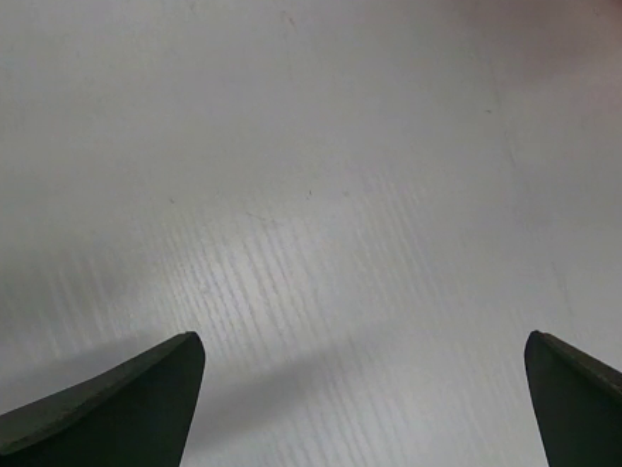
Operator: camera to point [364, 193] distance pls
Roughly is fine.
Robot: 23 cm
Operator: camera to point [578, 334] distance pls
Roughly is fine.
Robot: 26 cm
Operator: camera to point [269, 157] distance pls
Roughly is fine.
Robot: 22 cm
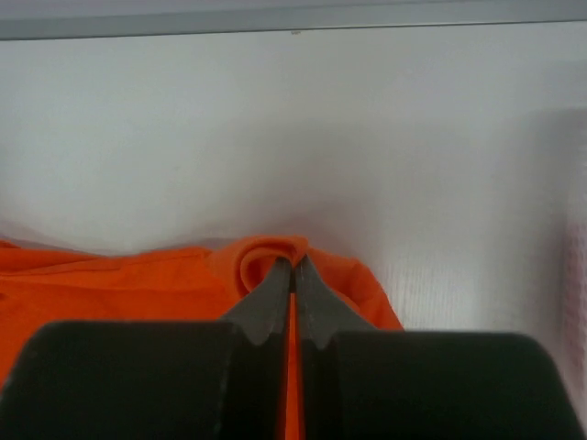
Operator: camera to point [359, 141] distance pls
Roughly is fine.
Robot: 33 cm
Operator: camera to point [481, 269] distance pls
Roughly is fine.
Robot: 31 cm
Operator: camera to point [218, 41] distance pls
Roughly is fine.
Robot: 37 cm
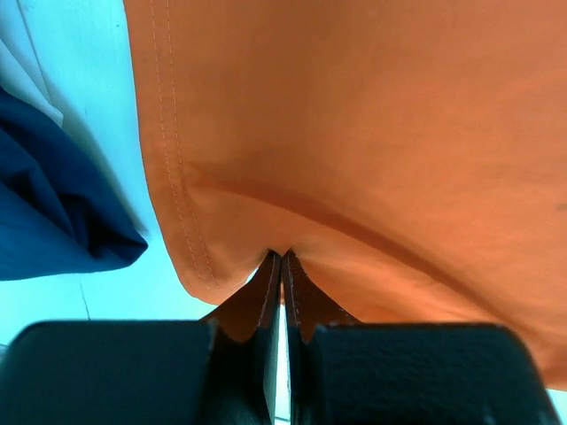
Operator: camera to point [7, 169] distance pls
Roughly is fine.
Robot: 12 cm
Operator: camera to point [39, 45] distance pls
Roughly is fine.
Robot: 14 cm
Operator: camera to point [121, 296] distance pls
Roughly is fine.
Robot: 23 cm
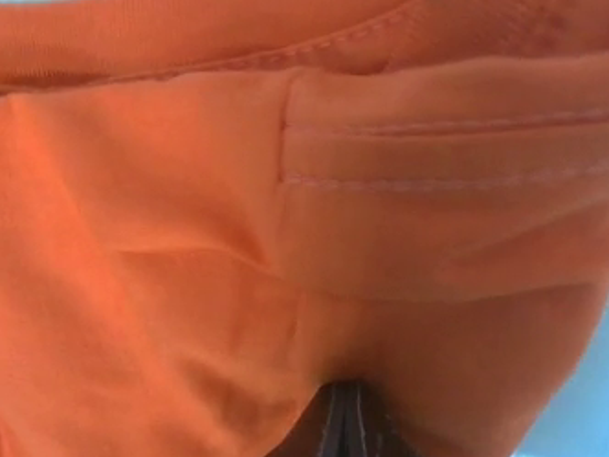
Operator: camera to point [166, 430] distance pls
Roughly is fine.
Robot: 16 cm
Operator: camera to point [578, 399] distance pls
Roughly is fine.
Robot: 13 cm
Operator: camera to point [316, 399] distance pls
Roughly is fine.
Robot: 13 cm
